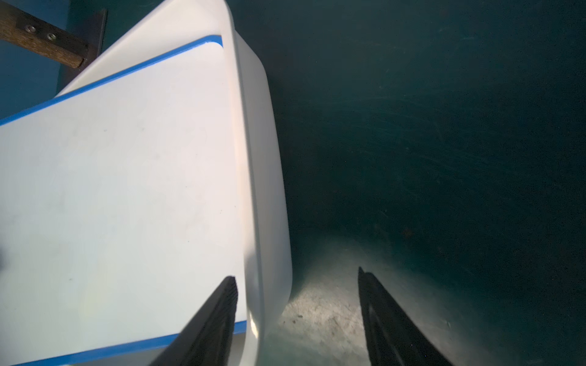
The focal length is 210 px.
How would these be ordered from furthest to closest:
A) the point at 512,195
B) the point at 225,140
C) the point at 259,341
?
the point at 225,140 > the point at 512,195 > the point at 259,341

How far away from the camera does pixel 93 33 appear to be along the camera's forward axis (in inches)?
14.93

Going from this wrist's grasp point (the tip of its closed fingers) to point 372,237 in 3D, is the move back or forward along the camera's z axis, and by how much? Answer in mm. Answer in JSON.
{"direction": "forward", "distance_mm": 51}

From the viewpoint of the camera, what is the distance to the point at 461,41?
136 mm

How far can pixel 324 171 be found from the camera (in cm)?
16.6

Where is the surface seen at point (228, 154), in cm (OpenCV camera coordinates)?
(-5.1, -1.4, 16.3)

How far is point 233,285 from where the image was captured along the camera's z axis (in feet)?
0.306

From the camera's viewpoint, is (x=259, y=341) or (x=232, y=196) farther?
(x=232, y=196)

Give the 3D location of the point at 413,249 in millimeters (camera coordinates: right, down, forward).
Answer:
(80, 46, 135)

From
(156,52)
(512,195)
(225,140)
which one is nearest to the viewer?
(512,195)

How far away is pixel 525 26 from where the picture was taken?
0.123 meters

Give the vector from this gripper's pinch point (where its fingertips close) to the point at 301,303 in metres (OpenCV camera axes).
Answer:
(0.007, 0.045, 0.067)

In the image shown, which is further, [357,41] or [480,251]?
[357,41]

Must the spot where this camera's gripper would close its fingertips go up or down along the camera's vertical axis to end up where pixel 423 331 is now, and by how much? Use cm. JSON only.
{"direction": "down", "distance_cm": 4.2}

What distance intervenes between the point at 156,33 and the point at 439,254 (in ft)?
0.895

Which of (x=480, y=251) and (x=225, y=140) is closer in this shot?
(x=480, y=251)

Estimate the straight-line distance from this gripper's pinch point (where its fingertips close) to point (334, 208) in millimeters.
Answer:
77

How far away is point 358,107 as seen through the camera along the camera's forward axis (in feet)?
0.526

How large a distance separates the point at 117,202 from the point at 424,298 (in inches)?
10.15

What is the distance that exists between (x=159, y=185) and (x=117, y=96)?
103mm

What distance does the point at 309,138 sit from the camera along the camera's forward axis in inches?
6.88

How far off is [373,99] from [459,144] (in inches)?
2.46

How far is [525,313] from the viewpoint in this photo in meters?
0.111

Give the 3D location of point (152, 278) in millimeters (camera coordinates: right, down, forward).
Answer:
(-115, 80, 168)

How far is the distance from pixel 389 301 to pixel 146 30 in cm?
25.0

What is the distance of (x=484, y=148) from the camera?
126 millimetres

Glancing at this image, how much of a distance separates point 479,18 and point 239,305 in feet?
0.792
